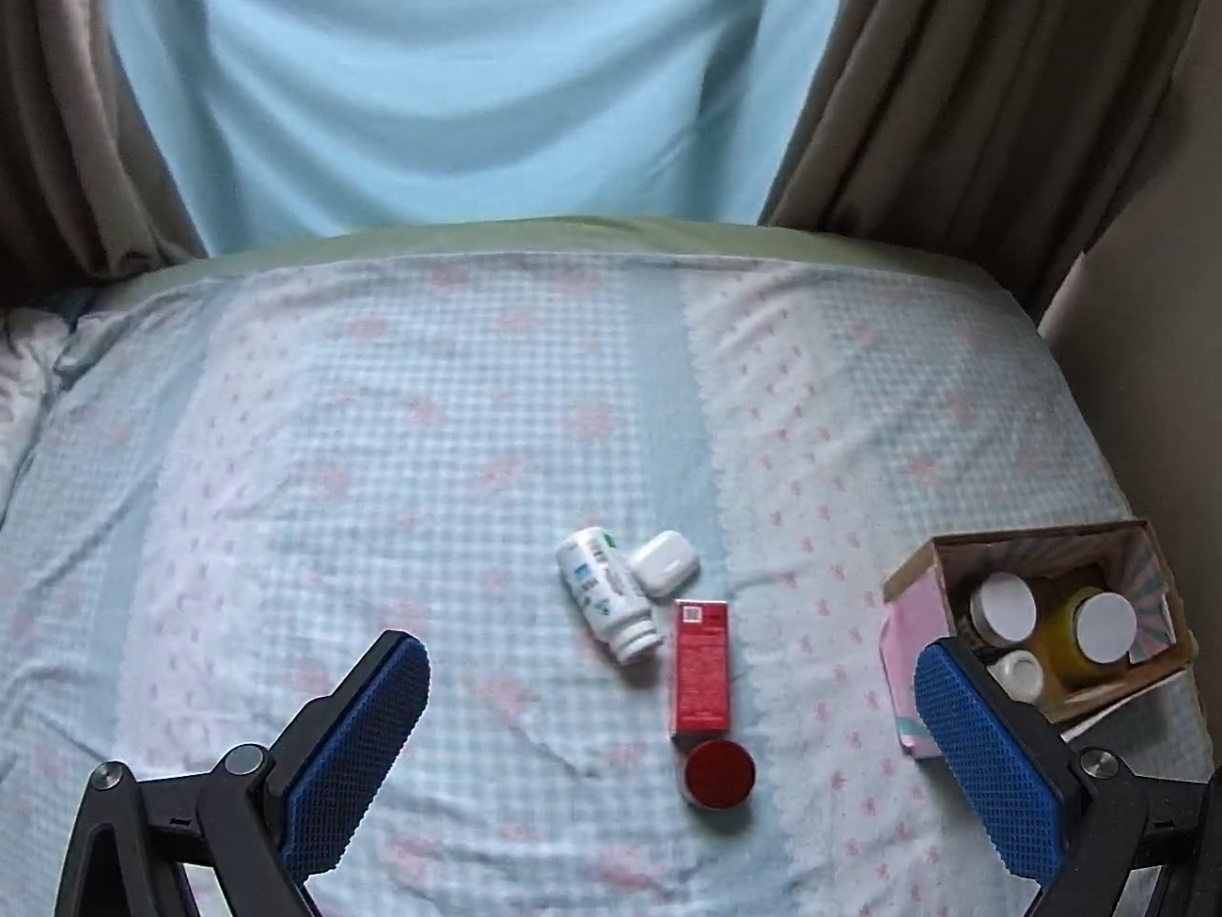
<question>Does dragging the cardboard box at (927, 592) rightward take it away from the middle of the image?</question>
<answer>Yes.</answer>
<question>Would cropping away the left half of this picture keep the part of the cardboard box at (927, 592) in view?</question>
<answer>Yes.</answer>
